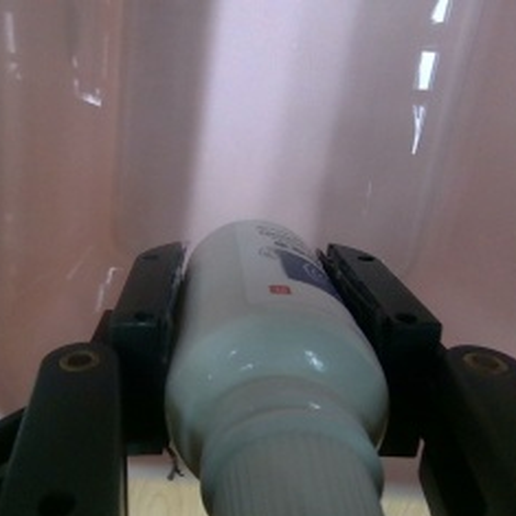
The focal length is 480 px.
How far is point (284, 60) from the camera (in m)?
0.199
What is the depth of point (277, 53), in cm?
19.8
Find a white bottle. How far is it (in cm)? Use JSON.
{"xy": [275, 398], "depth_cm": 6.2}
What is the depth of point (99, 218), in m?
0.218
